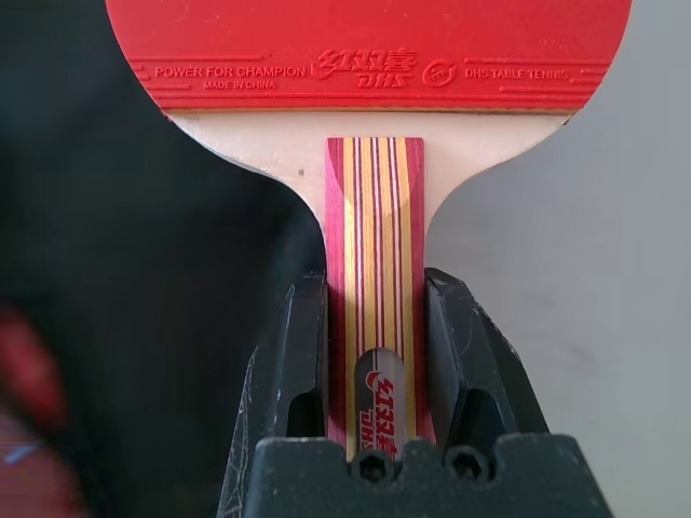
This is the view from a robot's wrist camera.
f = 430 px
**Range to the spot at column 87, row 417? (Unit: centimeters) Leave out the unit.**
16.5

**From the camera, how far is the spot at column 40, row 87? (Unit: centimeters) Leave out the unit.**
19.2

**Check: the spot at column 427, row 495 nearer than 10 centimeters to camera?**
yep

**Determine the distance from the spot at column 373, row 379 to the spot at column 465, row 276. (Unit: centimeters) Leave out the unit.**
8.3

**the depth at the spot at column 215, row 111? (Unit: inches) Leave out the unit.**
4.4

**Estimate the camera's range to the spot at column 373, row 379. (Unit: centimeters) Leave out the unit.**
10.7

